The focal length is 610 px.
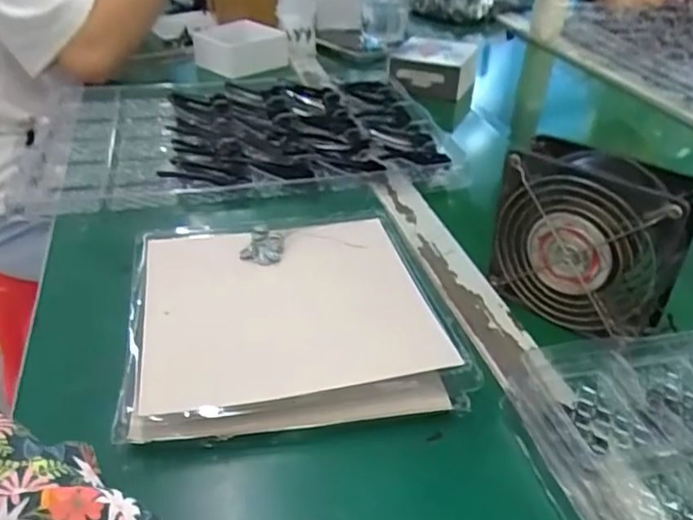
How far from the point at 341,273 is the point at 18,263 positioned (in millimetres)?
795

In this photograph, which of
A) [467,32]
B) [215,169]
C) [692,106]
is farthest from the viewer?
[467,32]

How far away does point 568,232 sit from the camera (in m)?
0.424

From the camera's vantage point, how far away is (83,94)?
841 millimetres

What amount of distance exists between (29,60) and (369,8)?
2.499ft

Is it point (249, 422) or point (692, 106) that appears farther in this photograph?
point (692, 106)

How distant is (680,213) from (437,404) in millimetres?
181

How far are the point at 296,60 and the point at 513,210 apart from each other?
2.372 ft

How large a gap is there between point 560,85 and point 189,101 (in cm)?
80.0

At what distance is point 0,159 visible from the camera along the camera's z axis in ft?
3.119

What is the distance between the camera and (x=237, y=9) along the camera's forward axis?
1274 mm

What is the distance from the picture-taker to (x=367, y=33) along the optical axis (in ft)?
3.955

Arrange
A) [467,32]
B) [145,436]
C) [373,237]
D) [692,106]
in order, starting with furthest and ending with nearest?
[467,32]
[692,106]
[373,237]
[145,436]

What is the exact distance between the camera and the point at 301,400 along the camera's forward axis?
335 millimetres

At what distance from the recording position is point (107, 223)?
55.7 cm

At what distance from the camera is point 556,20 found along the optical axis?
3.903 feet

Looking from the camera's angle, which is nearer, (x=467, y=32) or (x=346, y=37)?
(x=346, y=37)

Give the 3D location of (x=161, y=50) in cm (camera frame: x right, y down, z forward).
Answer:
(-32.3, -36.2, 108.3)

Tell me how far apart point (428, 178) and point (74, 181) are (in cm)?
36.6

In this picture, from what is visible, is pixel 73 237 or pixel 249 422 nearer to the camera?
pixel 249 422

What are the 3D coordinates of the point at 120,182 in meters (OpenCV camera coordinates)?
(-0.228, -0.078, 0.613)

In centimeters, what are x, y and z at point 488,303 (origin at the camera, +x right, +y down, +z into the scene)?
(10.7, 3.4, 46.2)

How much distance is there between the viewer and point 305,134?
0.700 metres
